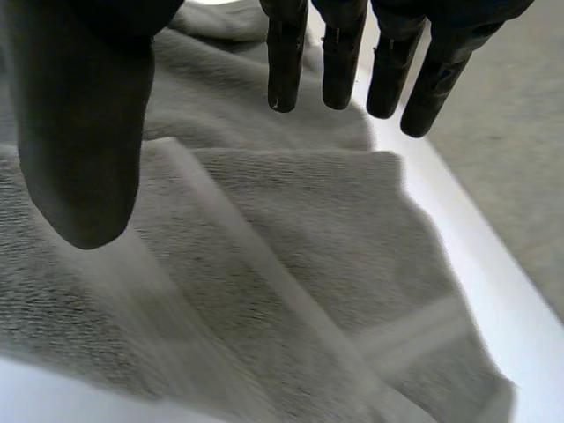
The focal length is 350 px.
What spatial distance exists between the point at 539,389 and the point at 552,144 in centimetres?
39.8

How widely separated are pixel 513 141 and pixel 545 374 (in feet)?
1.306

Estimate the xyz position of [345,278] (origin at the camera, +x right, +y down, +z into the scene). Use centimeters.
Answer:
(5.1, 5.3, 26.7)

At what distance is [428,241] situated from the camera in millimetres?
325

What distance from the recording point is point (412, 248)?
315mm

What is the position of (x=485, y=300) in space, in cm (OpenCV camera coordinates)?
(26.0, 11.5, 43.4)

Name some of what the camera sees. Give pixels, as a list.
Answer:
- cloth (291, 229)

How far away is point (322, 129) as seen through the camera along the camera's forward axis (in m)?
0.382

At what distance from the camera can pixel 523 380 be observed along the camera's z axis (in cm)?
36.8

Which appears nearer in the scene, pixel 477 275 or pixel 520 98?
pixel 477 275

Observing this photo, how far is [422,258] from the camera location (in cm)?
31.3

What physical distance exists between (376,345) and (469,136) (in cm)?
59.0

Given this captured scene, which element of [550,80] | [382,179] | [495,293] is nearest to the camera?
[382,179]

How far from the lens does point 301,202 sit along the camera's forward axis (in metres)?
0.287

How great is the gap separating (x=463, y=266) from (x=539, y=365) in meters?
0.134

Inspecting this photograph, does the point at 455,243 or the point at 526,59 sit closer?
the point at 455,243

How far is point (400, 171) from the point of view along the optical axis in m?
0.357

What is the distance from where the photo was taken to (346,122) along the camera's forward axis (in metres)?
0.407
